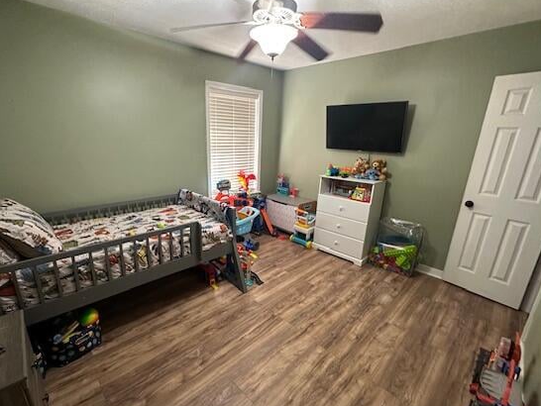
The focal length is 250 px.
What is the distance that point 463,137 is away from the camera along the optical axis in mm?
2604

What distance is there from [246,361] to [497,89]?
302cm

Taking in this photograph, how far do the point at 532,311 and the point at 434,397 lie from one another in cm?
120

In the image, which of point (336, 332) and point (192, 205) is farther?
point (192, 205)

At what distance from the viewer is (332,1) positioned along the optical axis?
1821 millimetres

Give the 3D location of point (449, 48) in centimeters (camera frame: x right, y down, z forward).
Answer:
(169, -148, 256)

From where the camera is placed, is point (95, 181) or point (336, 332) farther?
point (95, 181)

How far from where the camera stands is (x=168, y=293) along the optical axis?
2289mm

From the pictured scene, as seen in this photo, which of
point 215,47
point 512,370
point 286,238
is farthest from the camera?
point 286,238

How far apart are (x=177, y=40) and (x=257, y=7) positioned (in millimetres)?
1453

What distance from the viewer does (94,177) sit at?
92.7 inches

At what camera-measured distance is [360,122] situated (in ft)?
10.2

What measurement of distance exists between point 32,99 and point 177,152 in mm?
1337

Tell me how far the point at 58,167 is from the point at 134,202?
0.73 metres

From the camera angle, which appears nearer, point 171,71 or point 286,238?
point 171,71

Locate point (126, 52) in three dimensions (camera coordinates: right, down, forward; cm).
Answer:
(-141, -145, 235)

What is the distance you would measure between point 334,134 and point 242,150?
1.31 metres

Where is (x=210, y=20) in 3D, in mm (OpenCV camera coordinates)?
(-520, -1545, 2119)

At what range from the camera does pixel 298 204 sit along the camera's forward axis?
141 inches

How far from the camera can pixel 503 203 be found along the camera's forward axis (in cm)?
240

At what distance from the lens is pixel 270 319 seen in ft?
6.77

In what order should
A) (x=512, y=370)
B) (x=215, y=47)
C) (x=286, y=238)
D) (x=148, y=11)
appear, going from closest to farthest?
1. (x=512, y=370)
2. (x=148, y=11)
3. (x=215, y=47)
4. (x=286, y=238)

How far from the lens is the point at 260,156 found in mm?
3929
